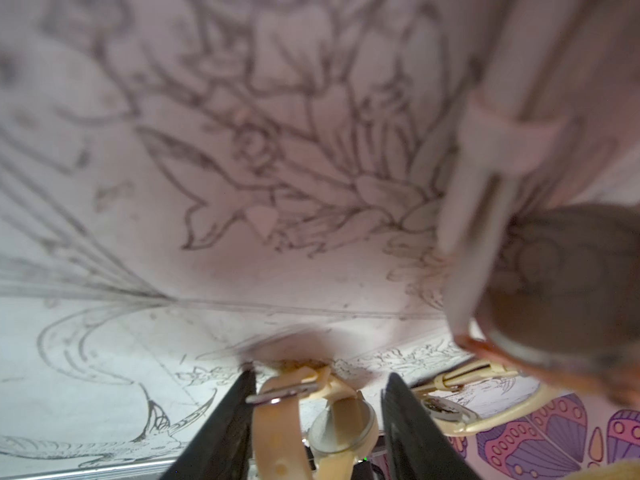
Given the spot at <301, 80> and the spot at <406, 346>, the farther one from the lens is the spot at <406, 346>.
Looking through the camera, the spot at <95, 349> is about 6.6 centimeters away.
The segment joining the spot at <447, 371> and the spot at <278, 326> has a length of 11.8 centimeters.
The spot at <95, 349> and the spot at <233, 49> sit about 7.4 centimeters from each other.
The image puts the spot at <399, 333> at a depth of 9.1 centimeters.
